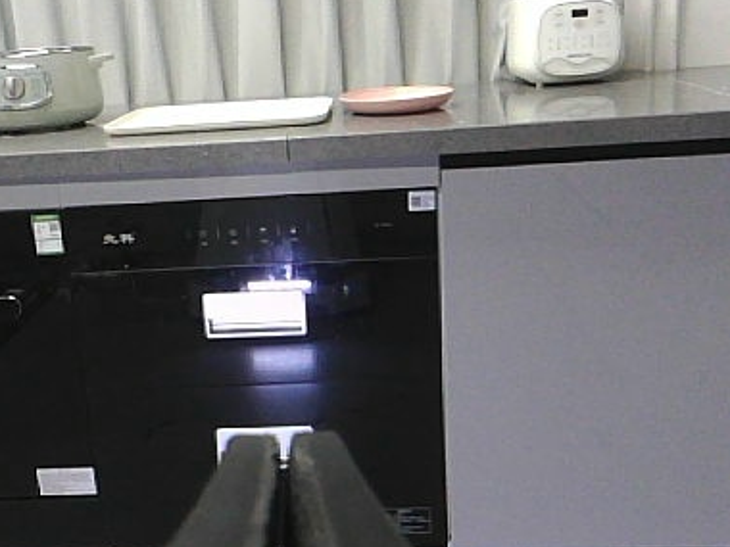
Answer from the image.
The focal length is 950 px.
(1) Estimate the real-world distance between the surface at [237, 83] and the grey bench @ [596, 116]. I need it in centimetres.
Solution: Looks like 87.1 centimetres.
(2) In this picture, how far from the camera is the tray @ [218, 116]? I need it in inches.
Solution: Estimated at 65.4 inches.
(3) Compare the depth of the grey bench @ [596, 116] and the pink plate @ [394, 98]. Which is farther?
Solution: The pink plate, by depth.
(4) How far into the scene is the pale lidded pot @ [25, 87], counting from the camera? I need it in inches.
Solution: It's 62.4 inches away.
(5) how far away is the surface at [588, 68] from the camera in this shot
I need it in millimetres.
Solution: I'd say 1813 millimetres.
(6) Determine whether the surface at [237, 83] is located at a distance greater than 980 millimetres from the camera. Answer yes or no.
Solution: Yes.
